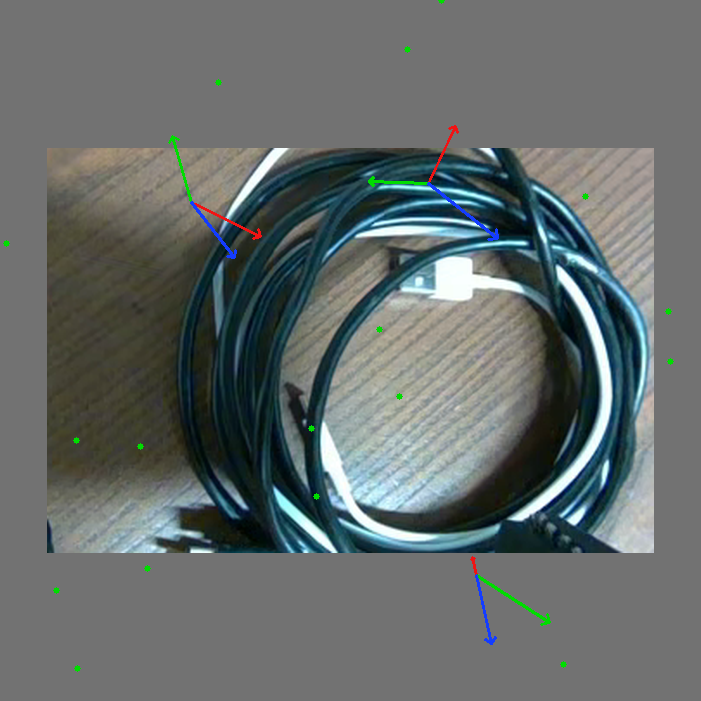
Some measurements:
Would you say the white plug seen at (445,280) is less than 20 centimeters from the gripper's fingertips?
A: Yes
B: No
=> A
